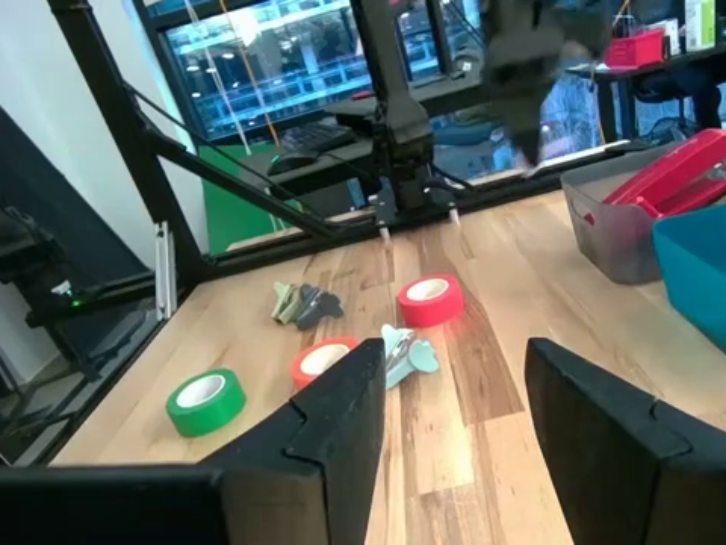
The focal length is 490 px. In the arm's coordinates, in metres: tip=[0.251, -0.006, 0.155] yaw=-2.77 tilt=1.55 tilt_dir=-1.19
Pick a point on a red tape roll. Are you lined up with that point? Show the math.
Red tape roll: at (431, 295)
Where the gripper would land, going straight down: below the picture
Gap right in the picture: about -0.033 m
Gap up in the picture: about 0.352 m
Picture right, in the arm's axes = (cos(yaw), sin(yaw)) = (cos(-2.77), sin(-2.77)) = (-0.932, -0.363)
Picture up, in the arm's axes = (-sin(yaw), cos(yaw)) = (0.363, -0.932)
Move = gap right * picture right + gap up * picture up = -0.033 * (-0.932, -0.363) + 0.352 * (0.363, -0.932) = (0.159, -0.316) m
Target = tip + move = (0.251, -0.006) + (0.159, -0.316) = (0.410, -0.322) m
Length of the move = sqrt(0.159^2 + (-0.316)^2) = 0.354 m
Lined up (within 0.02 m)? 0.354 >= 0.02, so no
